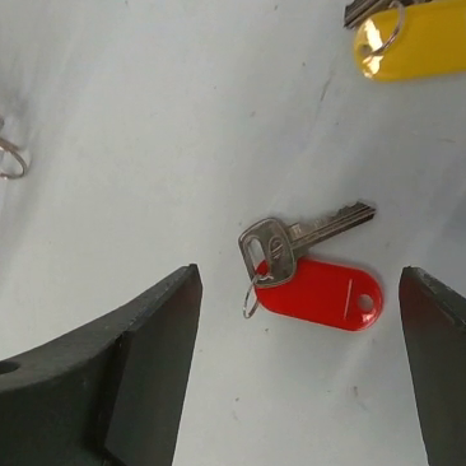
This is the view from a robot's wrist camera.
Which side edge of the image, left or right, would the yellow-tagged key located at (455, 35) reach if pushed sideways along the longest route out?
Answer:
left
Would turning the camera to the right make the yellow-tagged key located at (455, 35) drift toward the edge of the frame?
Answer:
no
